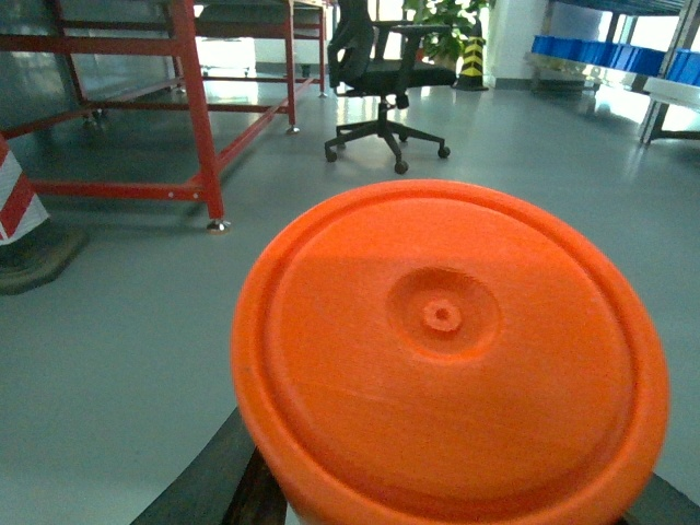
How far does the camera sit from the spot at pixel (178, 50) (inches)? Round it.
46 in
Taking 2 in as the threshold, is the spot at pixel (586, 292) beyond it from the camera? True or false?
true
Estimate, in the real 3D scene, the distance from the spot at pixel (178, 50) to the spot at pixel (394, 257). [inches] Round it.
53 in
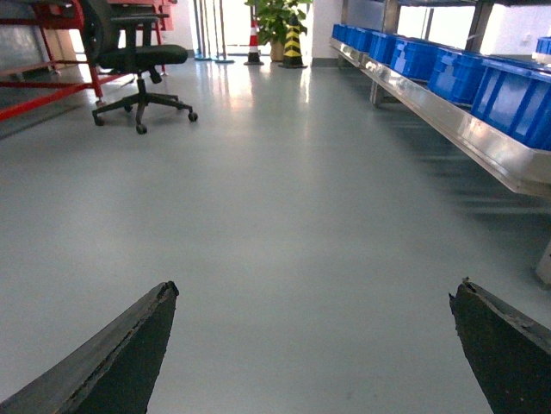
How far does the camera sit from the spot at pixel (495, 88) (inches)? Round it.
38 in
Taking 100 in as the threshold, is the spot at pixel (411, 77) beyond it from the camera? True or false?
false
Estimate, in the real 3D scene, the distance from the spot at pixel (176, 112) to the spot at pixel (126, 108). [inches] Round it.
15 in
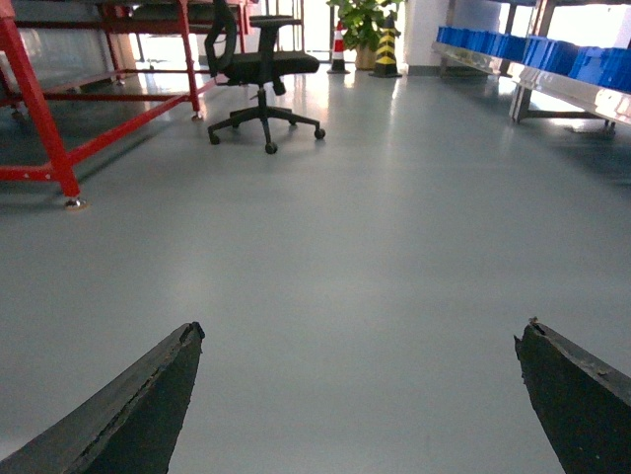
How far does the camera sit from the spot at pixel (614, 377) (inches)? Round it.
3 in
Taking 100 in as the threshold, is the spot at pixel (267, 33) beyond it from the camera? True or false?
false
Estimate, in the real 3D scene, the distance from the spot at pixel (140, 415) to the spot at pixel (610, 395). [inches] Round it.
3 in
